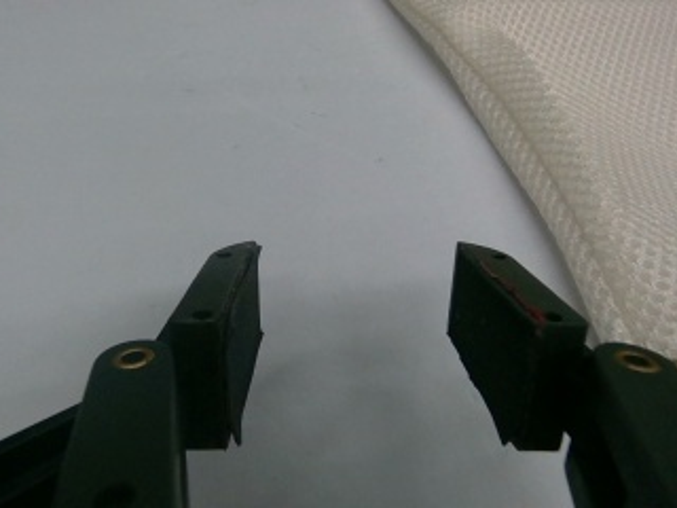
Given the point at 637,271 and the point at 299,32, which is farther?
the point at 299,32

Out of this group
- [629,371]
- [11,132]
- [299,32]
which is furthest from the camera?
[299,32]

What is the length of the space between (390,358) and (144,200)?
0.304ft

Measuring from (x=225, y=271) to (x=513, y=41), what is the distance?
181 millimetres

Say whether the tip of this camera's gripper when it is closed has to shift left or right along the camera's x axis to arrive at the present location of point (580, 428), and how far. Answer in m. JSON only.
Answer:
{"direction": "right", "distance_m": 0.033}

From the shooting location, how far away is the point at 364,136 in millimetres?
178

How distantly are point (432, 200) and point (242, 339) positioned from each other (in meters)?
0.102

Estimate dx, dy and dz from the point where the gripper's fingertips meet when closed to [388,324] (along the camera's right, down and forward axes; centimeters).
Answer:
(1.1, 1.3, 1.8)

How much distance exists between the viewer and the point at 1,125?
158mm

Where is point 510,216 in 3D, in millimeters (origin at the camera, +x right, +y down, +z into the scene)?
(60, -13, 164)

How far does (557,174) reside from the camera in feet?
0.541

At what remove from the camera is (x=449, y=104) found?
0.647ft

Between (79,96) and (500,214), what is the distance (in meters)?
0.164

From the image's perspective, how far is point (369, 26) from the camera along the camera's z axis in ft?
0.743

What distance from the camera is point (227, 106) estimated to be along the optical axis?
0.178 m

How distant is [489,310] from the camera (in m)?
0.086

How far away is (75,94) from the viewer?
0.172 m

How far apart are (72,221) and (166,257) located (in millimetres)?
33

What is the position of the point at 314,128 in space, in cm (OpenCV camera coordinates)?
(-1.0, -4.9, 17.7)

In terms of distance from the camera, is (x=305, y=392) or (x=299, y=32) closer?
(x=305, y=392)

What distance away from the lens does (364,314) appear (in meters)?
0.133

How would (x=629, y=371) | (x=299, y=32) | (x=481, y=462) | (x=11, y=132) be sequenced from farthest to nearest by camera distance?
(x=299, y=32)
(x=11, y=132)
(x=481, y=462)
(x=629, y=371)

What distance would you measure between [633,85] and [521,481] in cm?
18.5

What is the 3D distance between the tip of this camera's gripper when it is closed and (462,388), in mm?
42

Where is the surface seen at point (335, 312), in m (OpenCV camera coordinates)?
(-0.001, 0.017, 0.132)

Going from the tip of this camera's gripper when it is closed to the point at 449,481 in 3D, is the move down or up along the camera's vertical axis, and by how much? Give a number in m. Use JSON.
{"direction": "down", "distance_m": 0.046}
